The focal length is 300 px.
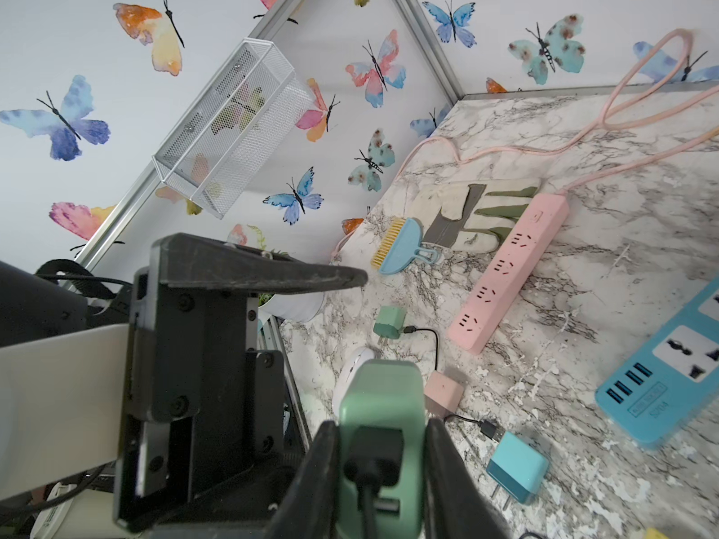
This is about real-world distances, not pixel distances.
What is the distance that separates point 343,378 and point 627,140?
0.517 m

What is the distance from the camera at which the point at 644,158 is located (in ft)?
1.171

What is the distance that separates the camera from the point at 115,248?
0.644 m

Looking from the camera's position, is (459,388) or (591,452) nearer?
(591,452)

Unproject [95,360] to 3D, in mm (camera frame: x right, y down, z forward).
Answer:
(-95, 30, 113)

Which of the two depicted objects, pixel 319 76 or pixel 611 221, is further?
pixel 319 76

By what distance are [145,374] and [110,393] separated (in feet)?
0.061

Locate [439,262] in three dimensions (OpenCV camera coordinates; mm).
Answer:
(139, -10, 510)

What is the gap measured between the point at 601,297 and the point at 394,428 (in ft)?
1.167

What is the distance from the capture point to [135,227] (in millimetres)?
641

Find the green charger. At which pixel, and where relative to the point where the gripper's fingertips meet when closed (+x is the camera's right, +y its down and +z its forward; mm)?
[380, 392], offset (1, -19, -13)

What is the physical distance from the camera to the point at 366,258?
665 mm

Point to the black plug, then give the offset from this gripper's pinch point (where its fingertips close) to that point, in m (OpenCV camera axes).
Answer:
(373, 455), offset (-0.002, -0.009, -0.024)

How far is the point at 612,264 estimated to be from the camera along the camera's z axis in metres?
0.330

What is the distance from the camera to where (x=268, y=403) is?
0.149 metres

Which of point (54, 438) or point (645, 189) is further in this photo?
point (645, 189)

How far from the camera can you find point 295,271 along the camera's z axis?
0.407 feet

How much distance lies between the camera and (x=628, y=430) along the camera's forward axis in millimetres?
238

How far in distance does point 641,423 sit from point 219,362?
31.6 cm
